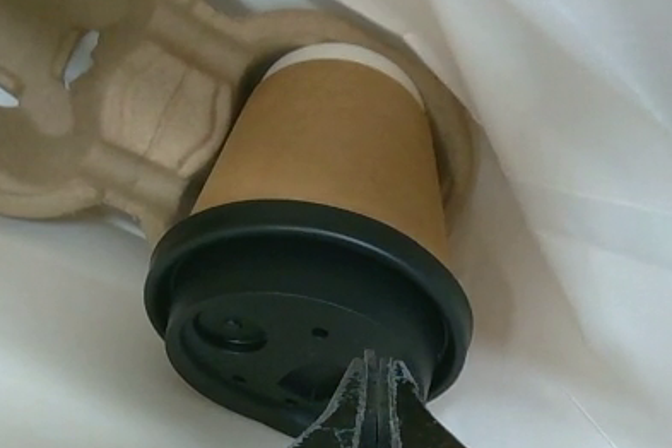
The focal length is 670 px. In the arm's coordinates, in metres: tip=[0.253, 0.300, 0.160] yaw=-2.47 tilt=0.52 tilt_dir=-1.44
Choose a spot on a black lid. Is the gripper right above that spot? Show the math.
Black lid: at (271, 293)
Spot straight below the gripper: (278, 202)
Error right in the image ~ -0.020 m
Error up in the image ~ 0.016 m (as if seen from straight overhead; perspective puts the point's pixel below the landing spot)
Image right, in the arm's axes = (cos(yaw), sin(yaw)) = (cos(-2.47), sin(-2.47)) = (-0.783, -0.622)
Image up, in the arm's axes = (-sin(yaw), cos(yaw)) = (0.622, -0.783)
Move = error right * image right + error up * image up = -0.020 * (-0.783, -0.622) + 0.016 * (0.622, -0.783) = (0.026, 0.000) m
Goal = tip + move = (0.253, 0.300) + (0.026, 0.000) = (0.279, 0.300) m
Length of the move = sqrt(0.026**2 + 0.000**2) = 0.026 m
Lined up (within 0.02 m)? 0.026 >= 0.02, so no
